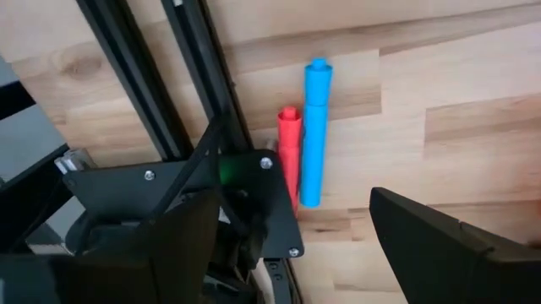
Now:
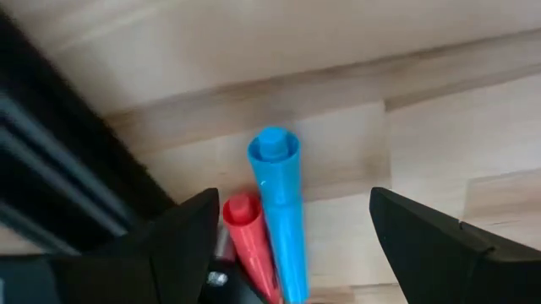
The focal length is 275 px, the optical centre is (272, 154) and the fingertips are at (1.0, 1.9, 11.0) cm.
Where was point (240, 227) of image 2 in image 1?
[288, 122]
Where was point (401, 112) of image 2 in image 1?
[389, 57]
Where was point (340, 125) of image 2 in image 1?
[354, 62]
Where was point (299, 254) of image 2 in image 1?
[320, 159]
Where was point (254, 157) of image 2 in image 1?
[308, 68]
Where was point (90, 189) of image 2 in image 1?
[210, 83]
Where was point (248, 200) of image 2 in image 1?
[295, 109]
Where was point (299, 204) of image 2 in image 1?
[327, 113]
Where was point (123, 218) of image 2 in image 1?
[220, 108]
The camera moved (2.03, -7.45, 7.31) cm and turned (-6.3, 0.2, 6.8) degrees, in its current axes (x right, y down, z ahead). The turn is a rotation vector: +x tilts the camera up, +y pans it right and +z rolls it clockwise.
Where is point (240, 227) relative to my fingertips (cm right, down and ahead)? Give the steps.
Same point in image 1: (288, 122)
Lens distortion: small
Corrected for the turn = (288, 122) rotated by (6.3, -0.2, -6.8) degrees = (282, 89)
Shift in y = 89 - 227 = -138 px
Pixels from centre = 89 - 154 = -65 px
Depth = (focal length × move down - pixels from centre × move ahead) / shift = (275 × (-7.45) - (-65) × 7.31) / (-138) = (-2048.75 - (-475.15)) / (-138) = -1573.6 / (-138) = 11.4 cm
Right of the camera = (x - centre x) × depth / focal length = (240 - 272) × 11.4 / 275 = -1.3 cm
Down from the camera = (y - centre y) × depth / focal length = (227 - 154) × 11.4 / 275 = 3.0 cm
From the fingertips = (right, down, depth) - fingertips = (-1.3, 3.0, 11.4) - (1.0, 1.9, 11.0) = (-2.3, 1.1, 0.4) cm
Between the fingers? maybe
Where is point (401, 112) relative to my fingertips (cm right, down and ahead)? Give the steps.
Same point in image 1: (389, 57)
Lens distortion: small
Corrected for the turn = (389, 57) rotated by (6.3, -0.2, -6.8) degrees = (379, 8)
Shift in y = 8 - 112 = -104 px
Pixels from centre = 8 - 154 = -146 px
Depth = (focal length × move down - pixels from centre × move ahead) / shift = (275 × (-7.45) - (-146) × 7.31) / (-104) = (-2048.75 - (-1067.26)) / (-104) = -981.49 / (-104) = 9.4 cm
Right of the camera = (x - centre x) × depth / focal length = (401 - 272) × 9.4 / 275 = 4.4 cm
Down from the camera = (y - centre y) × depth / focal length = (112 - 154) × 9.4 / 275 = -1.4 cm
From the fingertips = (right, down, depth) - fingertips = (4.4, -1.4, 9.4) - (1.0, 1.9, 11.0) = (3.4, -3.3, -1.6) cm
Between the fingers? no
